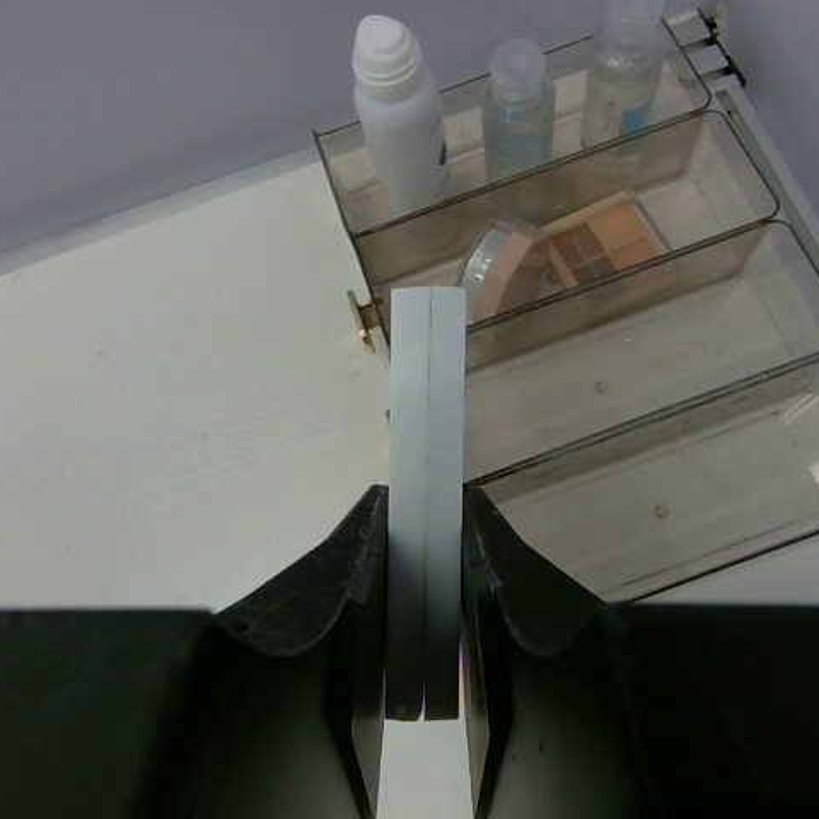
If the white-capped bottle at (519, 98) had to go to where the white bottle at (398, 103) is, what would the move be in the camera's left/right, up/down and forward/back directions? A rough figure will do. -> 6 centimeters to the left, 1 centimeter down, 2 centimeters back
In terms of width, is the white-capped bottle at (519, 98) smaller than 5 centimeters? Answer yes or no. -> Yes
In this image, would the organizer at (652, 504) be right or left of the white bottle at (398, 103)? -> Right
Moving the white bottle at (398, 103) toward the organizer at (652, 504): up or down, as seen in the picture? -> Down
